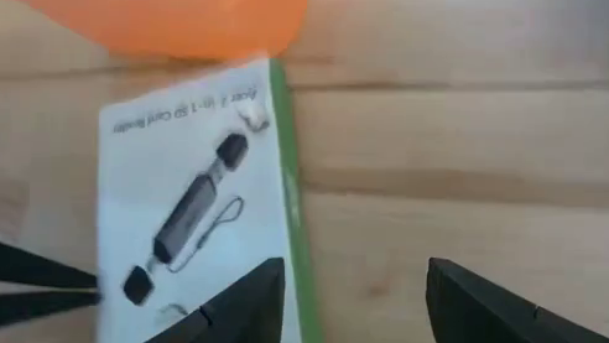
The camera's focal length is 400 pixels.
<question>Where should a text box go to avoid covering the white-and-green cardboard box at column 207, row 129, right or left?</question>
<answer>Right.</answer>
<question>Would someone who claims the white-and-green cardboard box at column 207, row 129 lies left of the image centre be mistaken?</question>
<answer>No.</answer>
